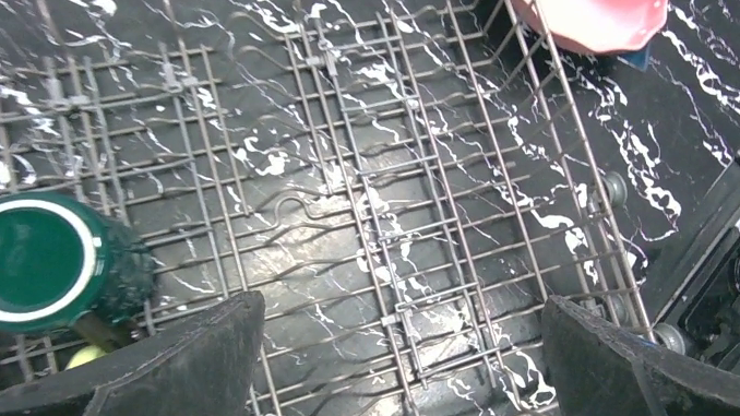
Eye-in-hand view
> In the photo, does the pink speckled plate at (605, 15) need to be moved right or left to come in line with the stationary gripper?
left
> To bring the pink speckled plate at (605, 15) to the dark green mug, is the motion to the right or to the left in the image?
left
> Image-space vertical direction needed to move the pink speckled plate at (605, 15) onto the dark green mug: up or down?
down
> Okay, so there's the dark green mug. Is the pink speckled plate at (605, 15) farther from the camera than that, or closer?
farther
